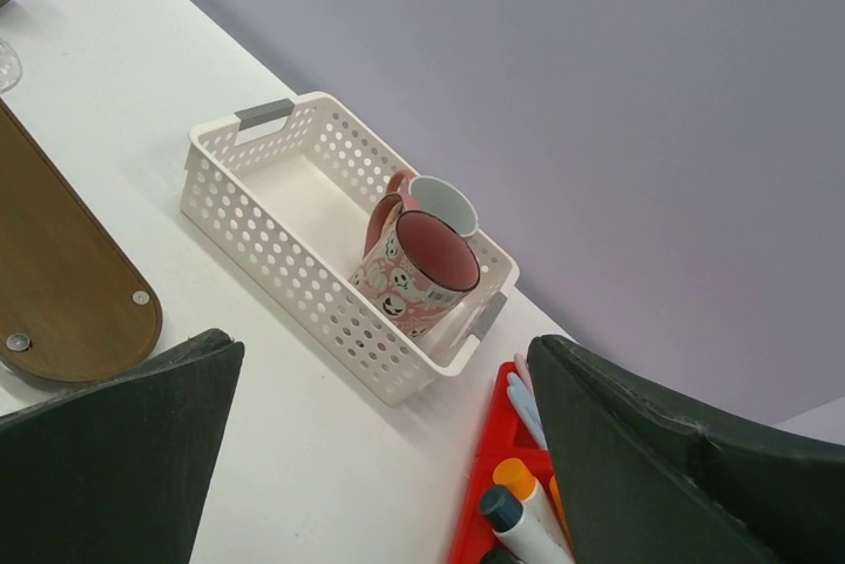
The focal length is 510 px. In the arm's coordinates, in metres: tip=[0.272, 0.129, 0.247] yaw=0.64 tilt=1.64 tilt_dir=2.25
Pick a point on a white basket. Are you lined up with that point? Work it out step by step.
White basket: at (283, 188)
Where the gripper would land if lowered vertically: (186, 559)
Error right in the picture ~ -0.001 m
Error up in the picture ~ 0.366 m
Picture right, in the arm's axes = (cos(yaw), sin(yaw)) = (cos(0.64), sin(0.64)) = (0.802, 0.597)
Picture up, in the arm's axes = (-sin(yaw), cos(yaw)) = (-0.597, 0.802)
Move = error right * picture right + error up * picture up = -0.001 * (0.802, 0.597) + 0.366 * (-0.597, 0.802) = (-0.219, 0.293) m
Goal = tip + move = (0.272, 0.129) + (-0.219, 0.293) = (0.053, 0.422) m
Length of the move = sqrt((-0.219)**2 + 0.293**2) = 0.366 m
Lined up (within 0.02 m)? 0.366 >= 0.02, so no
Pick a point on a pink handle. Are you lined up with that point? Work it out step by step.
Pink handle: at (397, 202)
Where the gripper would land if lowered vertically: (186, 559)
Error right in the picture ~ 0.088 m
Error up in the picture ~ 0.289 m
Picture right, in the arm's axes = (cos(yaw), sin(yaw)) = (cos(0.64), sin(0.64)) = (0.802, 0.597)
Picture up, in the arm's axes = (-sin(yaw), cos(yaw)) = (-0.597, 0.802)
Move = error right * picture right + error up * picture up = 0.088 * (0.802, 0.597) + 0.289 * (-0.597, 0.802) = (-0.102, 0.284) m
Goal = tip + move = (0.272, 0.129) + (-0.102, 0.284) = (0.170, 0.413) m
Length of the move = sqrt((-0.102)**2 + 0.284**2) = 0.302 m
Lined up (within 0.02 m)? 0.302 >= 0.02, so no
